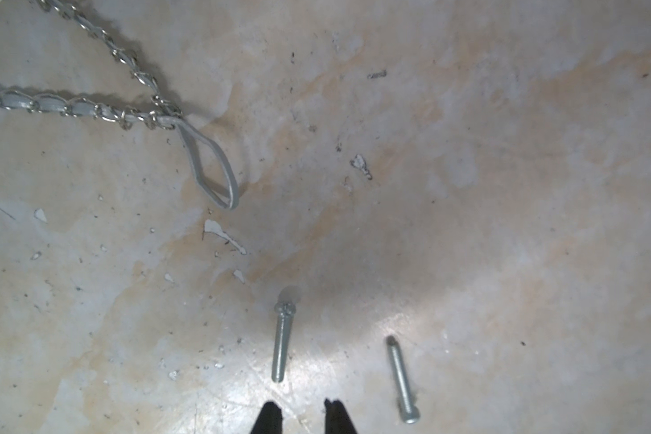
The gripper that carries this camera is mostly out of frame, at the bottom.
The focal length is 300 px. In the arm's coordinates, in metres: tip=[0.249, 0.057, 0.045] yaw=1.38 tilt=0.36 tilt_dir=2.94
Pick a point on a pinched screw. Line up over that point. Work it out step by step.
Pinched screw: pixel (410, 414)
Going straight down, the gripper lands at: (292, 359)
Error right in the picture: about 0.055 m
Error up in the picture: about -0.025 m
Picture right, in the arm's axes = (cos(yaw), sin(yaw)) = (cos(1.38), sin(1.38)) = (0.190, 0.982)
Picture up, in the arm's axes = (-sin(yaw), cos(yaw)) = (-0.982, 0.190)
Move = error right * picture right + error up * picture up = 0.055 * (0.190, 0.982) + (-0.025) * (-0.982, 0.190) = (0.035, 0.049) m
Target = tip + move = (0.249, 0.057) + (0.035, 0.049) = (0.284, 0.106) m
Distance to move = sqrt(0.035^2 + 0.049^2) = 0.060 m
Already lined up (within 0.02 m)? 0.060 >= 0.02, so no
